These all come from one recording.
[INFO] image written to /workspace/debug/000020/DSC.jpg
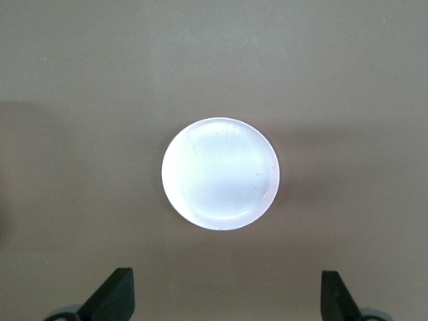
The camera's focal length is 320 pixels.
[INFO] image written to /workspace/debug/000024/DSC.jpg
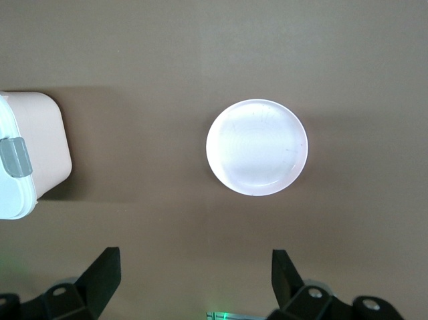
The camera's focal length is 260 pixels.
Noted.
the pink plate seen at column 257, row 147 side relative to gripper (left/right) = right
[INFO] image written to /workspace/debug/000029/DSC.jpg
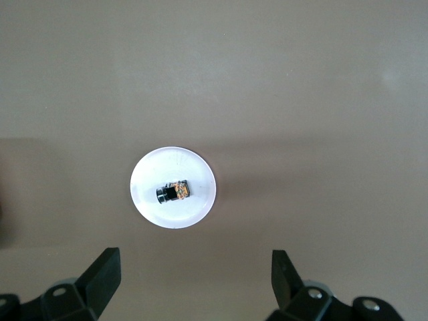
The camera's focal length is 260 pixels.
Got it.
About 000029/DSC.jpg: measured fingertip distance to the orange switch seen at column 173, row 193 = 0.387 m
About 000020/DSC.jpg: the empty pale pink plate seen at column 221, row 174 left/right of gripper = left
